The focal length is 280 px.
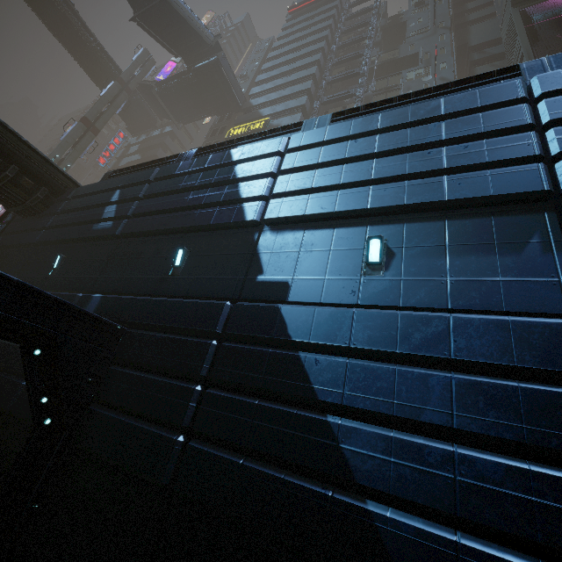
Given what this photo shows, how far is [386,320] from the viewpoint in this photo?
4.83m

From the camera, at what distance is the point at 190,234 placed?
8.77 metres

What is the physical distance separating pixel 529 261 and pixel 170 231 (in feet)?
29.2

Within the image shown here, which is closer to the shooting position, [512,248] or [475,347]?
[475,347]

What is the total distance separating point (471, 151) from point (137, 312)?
8792 millimetres

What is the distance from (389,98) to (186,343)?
926cm

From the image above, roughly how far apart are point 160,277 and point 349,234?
5.54 meters

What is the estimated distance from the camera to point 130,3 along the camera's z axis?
2759 cm

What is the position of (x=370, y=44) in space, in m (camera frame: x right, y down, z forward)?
(10.41, -27.63, 32.81)

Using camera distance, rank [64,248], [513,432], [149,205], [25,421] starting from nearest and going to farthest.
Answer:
[513,432] < [25,421] < [149,205] < [64,248]

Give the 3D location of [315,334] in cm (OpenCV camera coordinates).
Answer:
(64, 99, 522)

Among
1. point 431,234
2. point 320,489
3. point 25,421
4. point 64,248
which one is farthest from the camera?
point 64,248

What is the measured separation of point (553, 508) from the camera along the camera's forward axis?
10.1 ft

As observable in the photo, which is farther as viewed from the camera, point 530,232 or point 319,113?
point 319,113

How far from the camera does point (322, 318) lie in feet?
17.5

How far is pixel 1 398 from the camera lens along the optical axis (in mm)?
7949

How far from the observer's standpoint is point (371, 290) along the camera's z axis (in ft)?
17.9

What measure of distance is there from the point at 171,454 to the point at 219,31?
87.4 meters

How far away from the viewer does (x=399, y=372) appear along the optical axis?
4348 millimetres

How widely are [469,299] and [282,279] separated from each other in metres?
3.59

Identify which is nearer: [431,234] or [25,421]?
[431,234]

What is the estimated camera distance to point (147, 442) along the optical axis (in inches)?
214

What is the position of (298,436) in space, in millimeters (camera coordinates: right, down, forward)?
(271, 2468, 4449)
